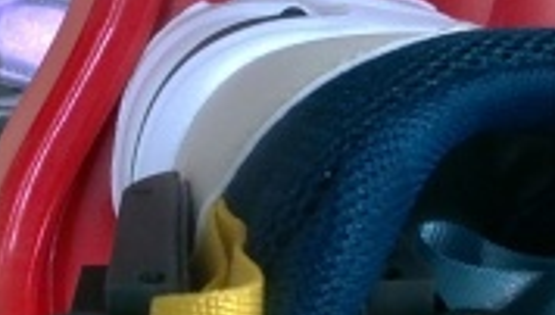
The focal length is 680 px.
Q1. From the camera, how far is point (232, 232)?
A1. 82 millimeters.

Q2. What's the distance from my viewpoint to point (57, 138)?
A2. 147 millimeters.

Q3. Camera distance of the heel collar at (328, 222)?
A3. 78 millimeters.

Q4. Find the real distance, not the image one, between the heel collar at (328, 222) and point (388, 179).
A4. 9 millimeters.

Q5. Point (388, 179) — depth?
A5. 81 millimeters.

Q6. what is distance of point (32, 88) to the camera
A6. 153 millimeters.

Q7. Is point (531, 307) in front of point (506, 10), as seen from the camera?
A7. Yes.

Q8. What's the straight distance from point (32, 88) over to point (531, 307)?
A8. 113 millimeters.

